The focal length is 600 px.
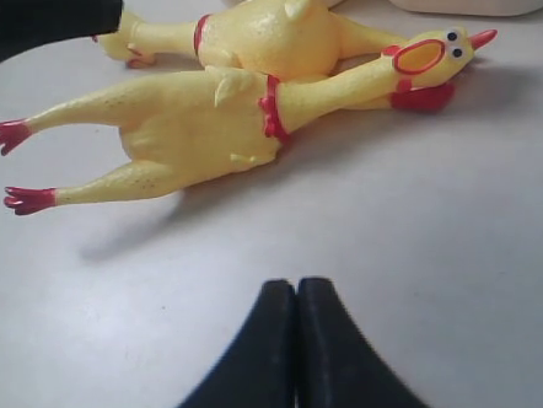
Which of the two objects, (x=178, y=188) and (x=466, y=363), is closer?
(x=466, y=363)

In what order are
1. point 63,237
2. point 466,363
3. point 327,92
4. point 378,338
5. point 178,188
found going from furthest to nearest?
point 63,237, point 178,188, point 327,92, point 378,338, point 466,363

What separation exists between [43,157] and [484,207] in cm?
41.4

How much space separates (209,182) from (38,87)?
0.955 feet

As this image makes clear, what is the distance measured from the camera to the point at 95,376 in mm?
430

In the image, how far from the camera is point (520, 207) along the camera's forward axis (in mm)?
372

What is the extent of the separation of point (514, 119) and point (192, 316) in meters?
0.258

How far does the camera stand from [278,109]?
43.0 centimetres

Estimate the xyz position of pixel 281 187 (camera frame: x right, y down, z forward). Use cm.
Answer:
(0.8, -1.3, 45.6)

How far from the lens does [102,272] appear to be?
1.574 ft

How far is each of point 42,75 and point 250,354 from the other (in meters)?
0.660

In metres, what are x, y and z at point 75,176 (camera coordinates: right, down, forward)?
(-0.177, -0.026, 0.557)

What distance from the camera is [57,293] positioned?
0.486 meters

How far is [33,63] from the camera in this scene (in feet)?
2.292

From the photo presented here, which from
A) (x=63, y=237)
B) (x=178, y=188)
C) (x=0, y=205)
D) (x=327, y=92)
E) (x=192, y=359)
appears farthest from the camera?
(x=0, y=205)

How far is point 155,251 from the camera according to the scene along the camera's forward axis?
470 millimetres

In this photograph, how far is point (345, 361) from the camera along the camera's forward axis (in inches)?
3.39

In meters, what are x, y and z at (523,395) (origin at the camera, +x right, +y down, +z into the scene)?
(0.130, 0.098, 0.318)

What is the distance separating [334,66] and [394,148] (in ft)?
0.337

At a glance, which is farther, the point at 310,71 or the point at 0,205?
the point at 0,205

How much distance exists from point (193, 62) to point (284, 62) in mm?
153

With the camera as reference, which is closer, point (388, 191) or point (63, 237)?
point (388, 191)

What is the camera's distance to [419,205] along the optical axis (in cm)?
40.0
